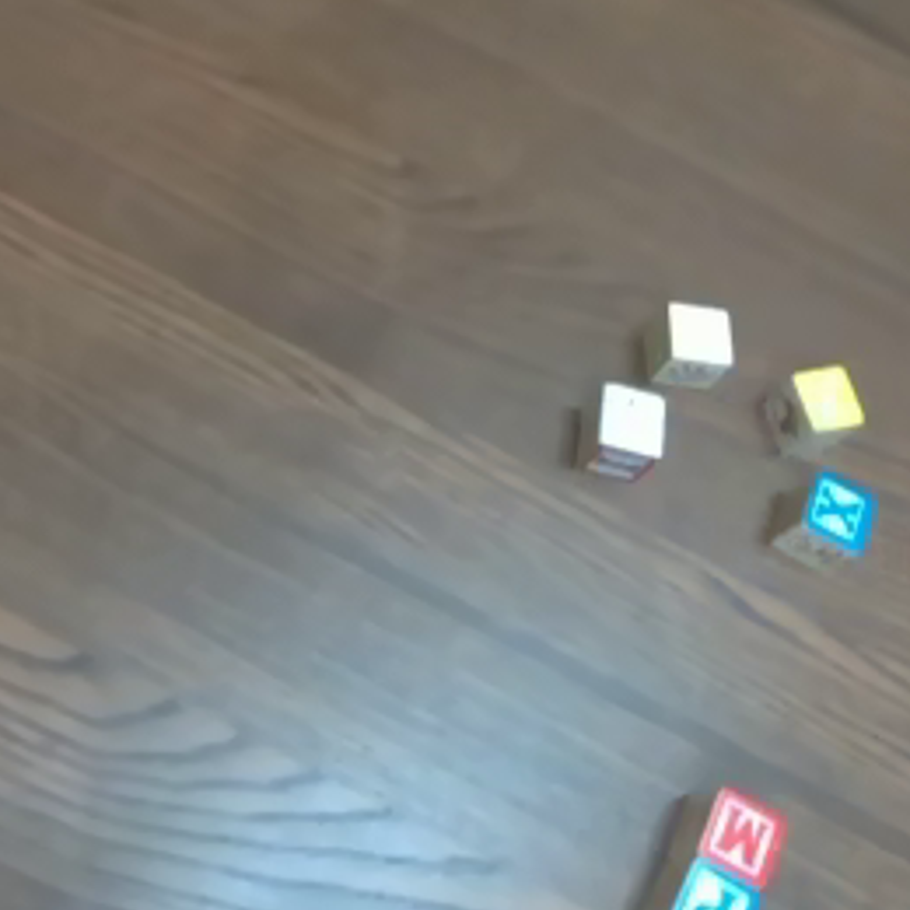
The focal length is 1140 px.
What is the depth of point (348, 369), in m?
0.509
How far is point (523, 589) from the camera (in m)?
0.492
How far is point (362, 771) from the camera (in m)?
0.448
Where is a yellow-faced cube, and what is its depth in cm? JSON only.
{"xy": [817, 414], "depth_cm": 52.8}
